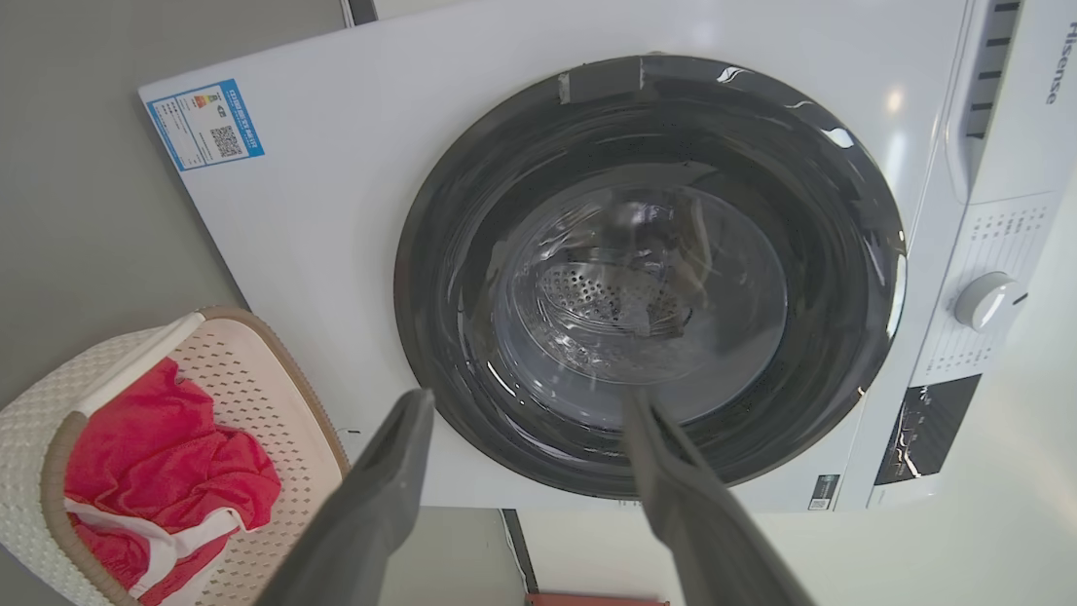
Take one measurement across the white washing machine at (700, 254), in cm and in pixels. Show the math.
Real size ~ 88.0 cm
Opposite edges: (222, 254), (1038, 254)
Apparent size = 1038 - 222 = 816 px
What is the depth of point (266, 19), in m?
0.690
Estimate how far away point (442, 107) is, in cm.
43.3
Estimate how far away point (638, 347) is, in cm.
60.1
